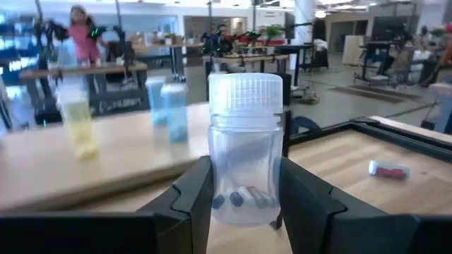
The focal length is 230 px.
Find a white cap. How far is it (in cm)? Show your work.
Position in the image: (245, 94)
Endpoints: (209, 94), (282, 94)
Span in the image = 282 - 209 = 73 px
Physical span: about 3.1 cm
Depth = focal length * physical span / span in the image = 230 * 3.1 / 73 = 9.8 cm
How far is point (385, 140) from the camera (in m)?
0.596
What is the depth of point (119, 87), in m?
3.043
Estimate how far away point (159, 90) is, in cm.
31.2
